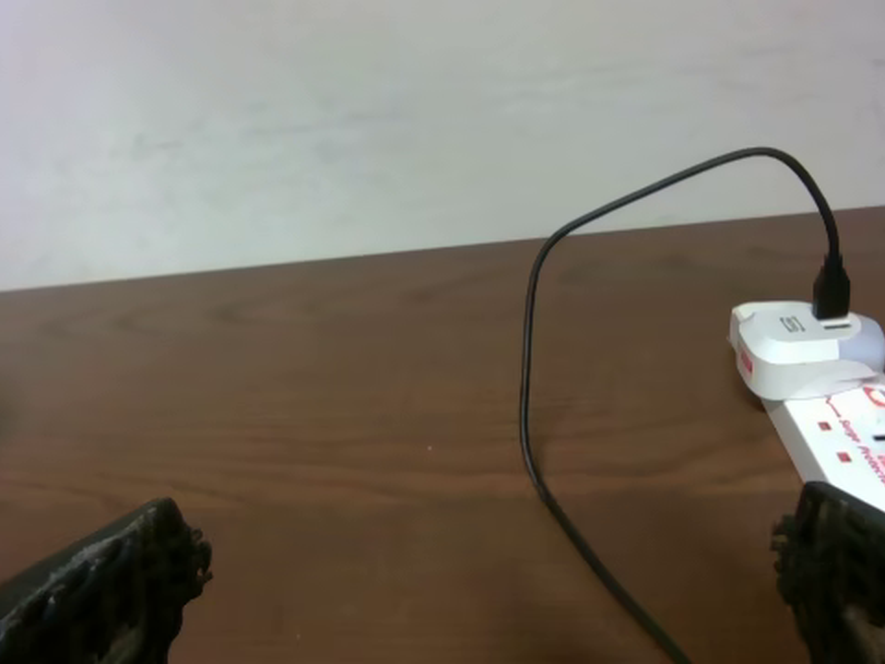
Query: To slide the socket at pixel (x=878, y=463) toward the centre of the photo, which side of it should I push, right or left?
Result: right
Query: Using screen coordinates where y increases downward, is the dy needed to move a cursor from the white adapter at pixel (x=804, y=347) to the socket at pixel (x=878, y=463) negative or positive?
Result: positive
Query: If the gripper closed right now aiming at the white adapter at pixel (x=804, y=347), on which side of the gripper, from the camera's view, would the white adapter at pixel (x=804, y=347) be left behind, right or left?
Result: right
